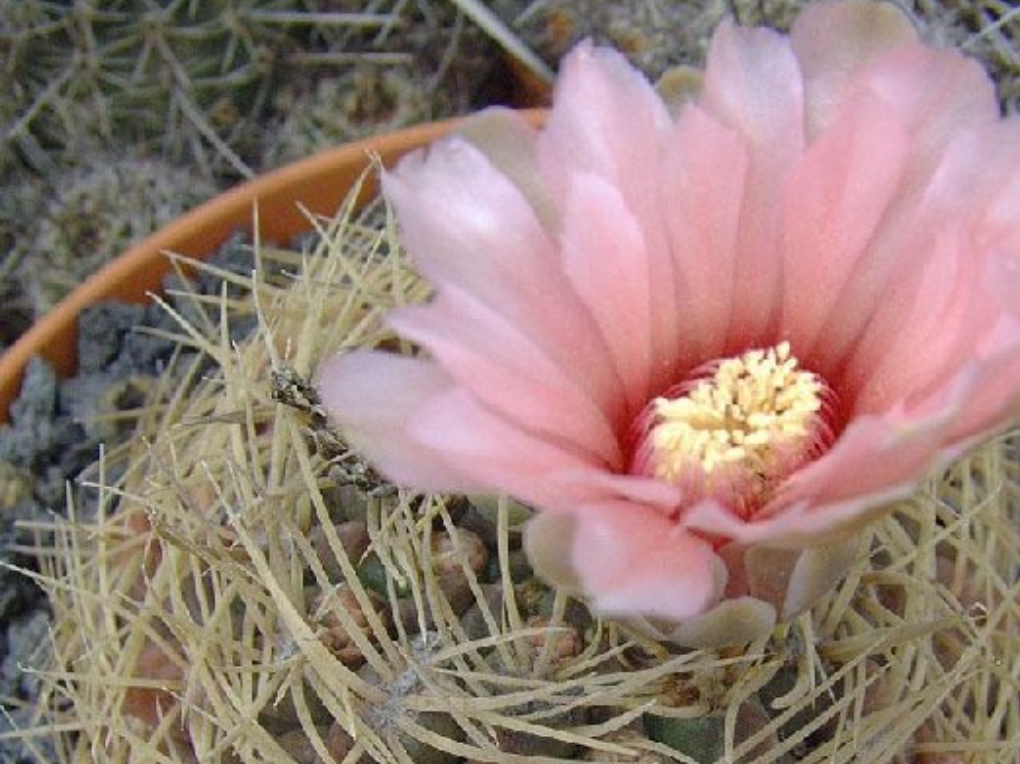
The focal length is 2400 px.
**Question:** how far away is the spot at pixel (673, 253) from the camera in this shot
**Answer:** 14.3 cm

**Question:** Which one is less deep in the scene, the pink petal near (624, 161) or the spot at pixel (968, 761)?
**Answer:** the pink petal near (624, 161)

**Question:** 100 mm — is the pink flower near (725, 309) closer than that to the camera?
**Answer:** no

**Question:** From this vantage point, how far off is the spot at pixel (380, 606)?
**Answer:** 16.6 cm

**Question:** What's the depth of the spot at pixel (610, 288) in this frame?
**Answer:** 13.8 cm

